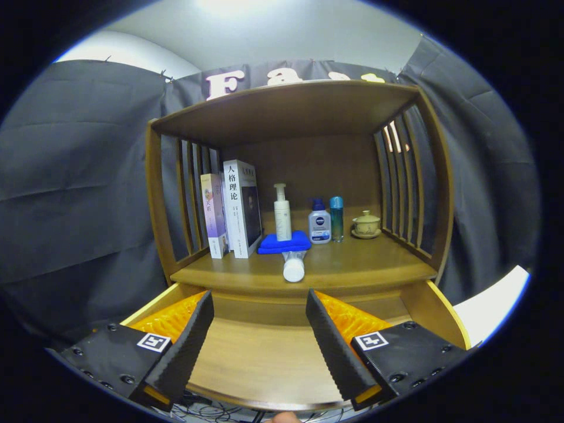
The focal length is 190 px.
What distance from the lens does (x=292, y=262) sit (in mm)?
316

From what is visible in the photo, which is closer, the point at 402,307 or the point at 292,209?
the point at 402,307

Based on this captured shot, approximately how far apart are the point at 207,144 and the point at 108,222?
0.62 meters

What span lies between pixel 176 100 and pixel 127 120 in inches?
17.30

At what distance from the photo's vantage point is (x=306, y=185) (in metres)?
0.61

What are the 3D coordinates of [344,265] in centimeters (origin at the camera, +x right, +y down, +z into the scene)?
(12.7, 12.2, 35.7)

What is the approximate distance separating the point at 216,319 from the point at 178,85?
1.60 metres

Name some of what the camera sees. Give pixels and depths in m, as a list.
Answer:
- blue cloth [285,244]: 0.475 m
- pump bottle [282,212]: 0.523 m
- lidded cup [366,224]: 0.501 m
- white tube [294,265]: 0.311 m

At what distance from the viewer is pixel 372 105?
1.096ft

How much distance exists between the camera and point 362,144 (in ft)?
1.85

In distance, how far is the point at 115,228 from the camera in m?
0.63

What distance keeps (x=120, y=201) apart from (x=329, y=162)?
2.990ft

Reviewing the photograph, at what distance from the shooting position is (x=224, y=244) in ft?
1.54

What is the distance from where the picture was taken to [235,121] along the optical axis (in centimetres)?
40.8

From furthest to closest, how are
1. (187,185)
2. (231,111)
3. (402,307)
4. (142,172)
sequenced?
(142,172) > (187,185) > (231,111) > (402,307)

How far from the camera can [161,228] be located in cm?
33.0

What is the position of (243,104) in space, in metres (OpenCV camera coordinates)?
(-0.070, -0.247, 0.323)

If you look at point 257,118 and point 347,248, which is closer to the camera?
point 257,118
